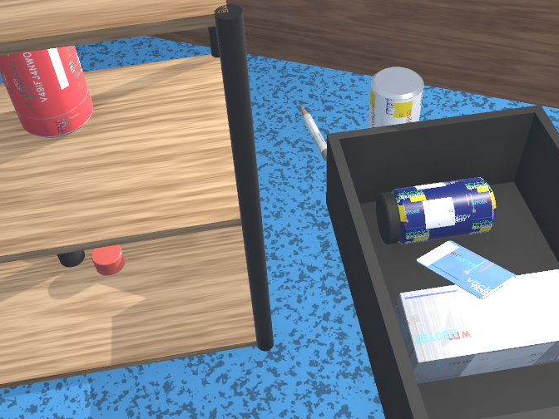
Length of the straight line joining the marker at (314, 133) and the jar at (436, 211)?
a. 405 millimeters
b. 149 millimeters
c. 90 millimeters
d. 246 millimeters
d.
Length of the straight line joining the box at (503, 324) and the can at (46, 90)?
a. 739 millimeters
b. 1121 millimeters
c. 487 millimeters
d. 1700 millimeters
c.
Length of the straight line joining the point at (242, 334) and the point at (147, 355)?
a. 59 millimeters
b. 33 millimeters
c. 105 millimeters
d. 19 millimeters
c.
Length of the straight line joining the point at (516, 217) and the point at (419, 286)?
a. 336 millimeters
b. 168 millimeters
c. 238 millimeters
b.
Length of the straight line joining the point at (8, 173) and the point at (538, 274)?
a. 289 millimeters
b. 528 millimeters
b.
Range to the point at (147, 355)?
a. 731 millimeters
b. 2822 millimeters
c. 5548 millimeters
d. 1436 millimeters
a.
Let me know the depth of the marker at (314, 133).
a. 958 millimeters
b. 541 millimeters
a.
